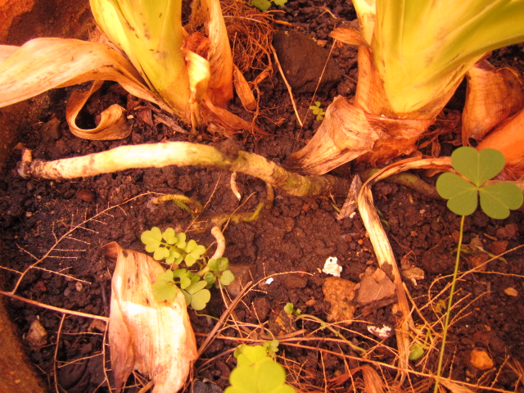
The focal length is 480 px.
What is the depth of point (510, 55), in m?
0.237
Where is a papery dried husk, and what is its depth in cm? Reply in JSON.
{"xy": [386, 247], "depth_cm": 19.7}
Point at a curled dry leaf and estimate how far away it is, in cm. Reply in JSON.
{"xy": [356, 138], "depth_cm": 18.5}
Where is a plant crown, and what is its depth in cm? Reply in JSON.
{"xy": [182, 274], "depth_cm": 18.4}
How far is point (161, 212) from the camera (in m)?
0.201
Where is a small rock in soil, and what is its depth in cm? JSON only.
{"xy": [340, 299], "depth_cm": 19.3}
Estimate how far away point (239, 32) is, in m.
0.229
